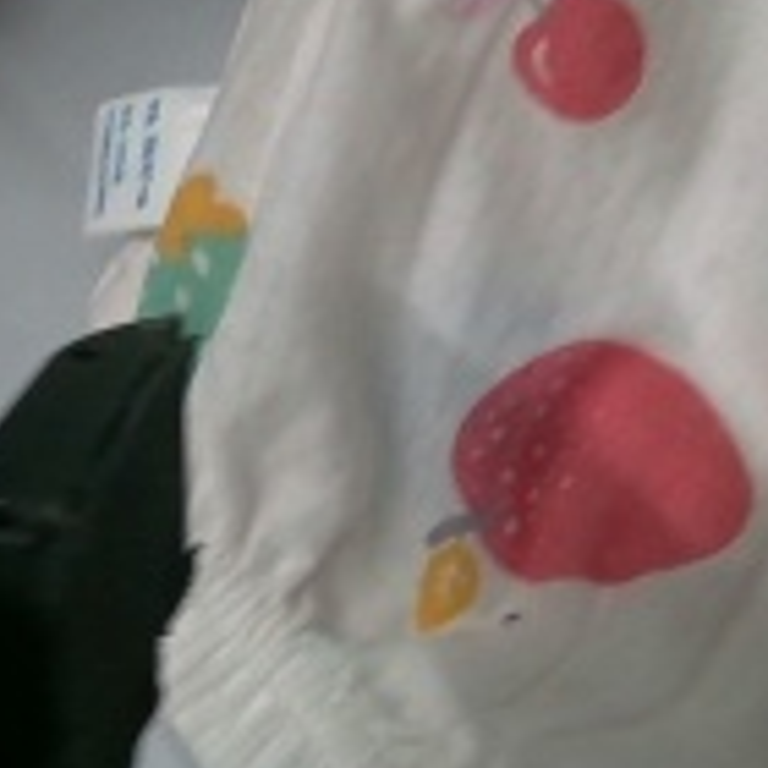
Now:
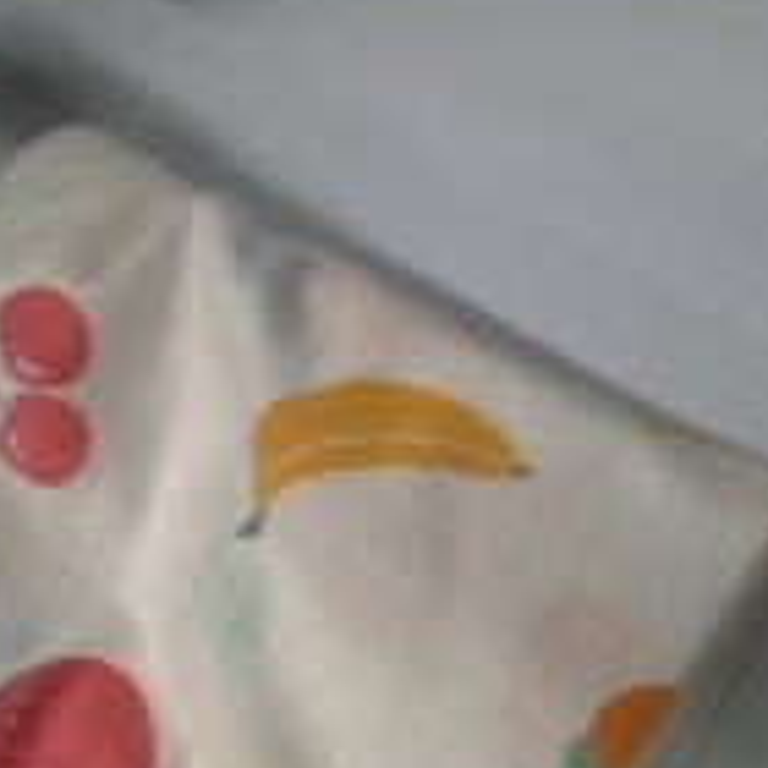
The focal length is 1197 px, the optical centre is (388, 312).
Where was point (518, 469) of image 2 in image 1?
out of view
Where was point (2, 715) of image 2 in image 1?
[528, 402]
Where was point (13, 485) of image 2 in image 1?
[527, 116]
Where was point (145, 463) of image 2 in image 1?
[710, 103]
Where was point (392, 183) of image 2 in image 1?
out of view
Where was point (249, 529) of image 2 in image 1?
out of view
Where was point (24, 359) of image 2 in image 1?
out of view
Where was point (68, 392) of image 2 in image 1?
out of view
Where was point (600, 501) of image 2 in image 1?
out of view
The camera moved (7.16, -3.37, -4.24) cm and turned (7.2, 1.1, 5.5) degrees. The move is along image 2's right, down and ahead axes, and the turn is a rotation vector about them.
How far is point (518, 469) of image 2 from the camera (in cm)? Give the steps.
Match in image 1: out of view, so can't triangulate
Depth by eye ≈ 15.7 cm
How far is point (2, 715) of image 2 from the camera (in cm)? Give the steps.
Match in image 1: (528, 402)
Lens distortion: small
Corrected for the turn = (528, 402) rotated by (-7.2, -1.1, -5.5) degrees = (522, 542)
Shift in x = 522 - 2 = 520 px
Pixels from centre = 522 - 388 = 134 px
Depth = (focal length · move right - pixels from centre · move ahead) / shift = (1197 · 7.16 - 134 · (-4.24)) / 520 = (8570.52 - (-568.16)) / 520 = 9138.68 / 520 = 17.6 cm
